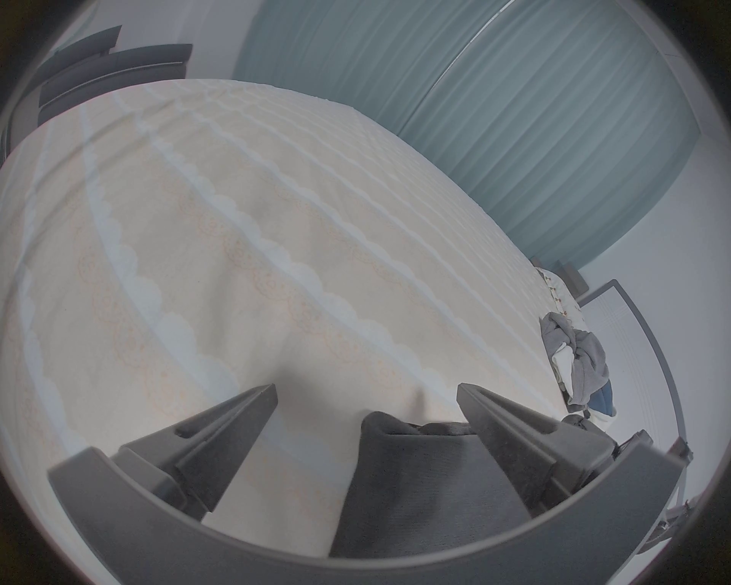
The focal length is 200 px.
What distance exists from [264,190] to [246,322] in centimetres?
12.0

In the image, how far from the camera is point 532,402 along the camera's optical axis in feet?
0.631

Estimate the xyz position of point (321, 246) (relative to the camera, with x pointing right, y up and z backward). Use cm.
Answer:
(-3.2, 3.4, -14.5)

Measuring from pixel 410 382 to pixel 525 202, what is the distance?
1.521 metres

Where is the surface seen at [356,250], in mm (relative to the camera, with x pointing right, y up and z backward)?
(-6, 36, -164)

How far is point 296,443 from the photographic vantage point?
0.241ft

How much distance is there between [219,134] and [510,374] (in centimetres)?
44.6

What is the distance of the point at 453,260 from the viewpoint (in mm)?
261

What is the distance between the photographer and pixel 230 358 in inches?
3.09

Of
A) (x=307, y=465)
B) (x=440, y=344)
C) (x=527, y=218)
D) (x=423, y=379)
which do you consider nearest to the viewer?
(x=307, y=465)

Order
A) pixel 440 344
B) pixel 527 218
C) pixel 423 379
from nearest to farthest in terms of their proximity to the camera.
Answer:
pixel 423 379
pixel 440 344
pixel 527 218

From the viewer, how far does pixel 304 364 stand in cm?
9.6

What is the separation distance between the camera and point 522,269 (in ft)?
2.024

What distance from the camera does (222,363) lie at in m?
0.075

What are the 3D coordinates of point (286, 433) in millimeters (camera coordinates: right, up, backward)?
(-35, -63, -74)

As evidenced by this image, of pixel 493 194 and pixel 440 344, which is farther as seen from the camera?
pixel 493 194

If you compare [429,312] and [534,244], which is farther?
[534,244]

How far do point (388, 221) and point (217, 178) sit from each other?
17.9 centimetres

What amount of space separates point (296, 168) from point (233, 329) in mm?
187

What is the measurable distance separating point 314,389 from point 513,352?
0.885 ft

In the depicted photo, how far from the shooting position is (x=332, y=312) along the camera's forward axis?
121 mm

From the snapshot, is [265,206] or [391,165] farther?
[391,165]

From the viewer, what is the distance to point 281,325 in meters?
0.100
